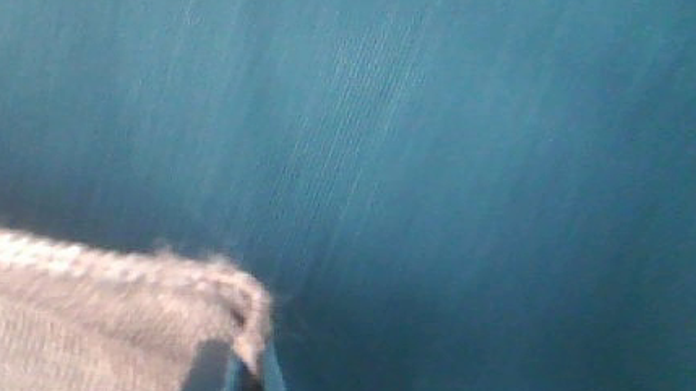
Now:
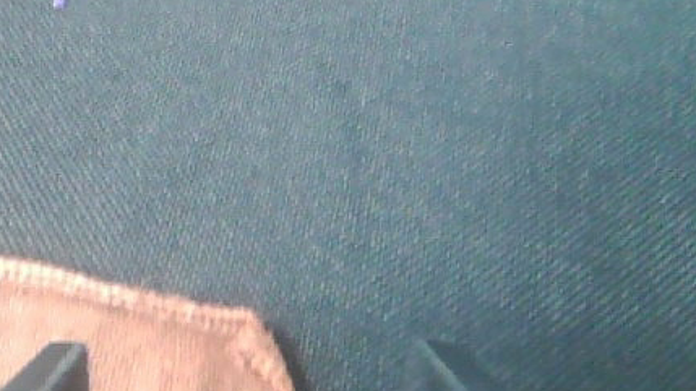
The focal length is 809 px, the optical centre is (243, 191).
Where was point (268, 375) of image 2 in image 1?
moved
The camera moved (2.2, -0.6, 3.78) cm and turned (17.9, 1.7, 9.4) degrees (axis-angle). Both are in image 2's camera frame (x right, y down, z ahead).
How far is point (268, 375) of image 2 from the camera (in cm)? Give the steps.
Match in image 1: it moved, so can't triangulate
Estimated depth ≈ 14.9 cm
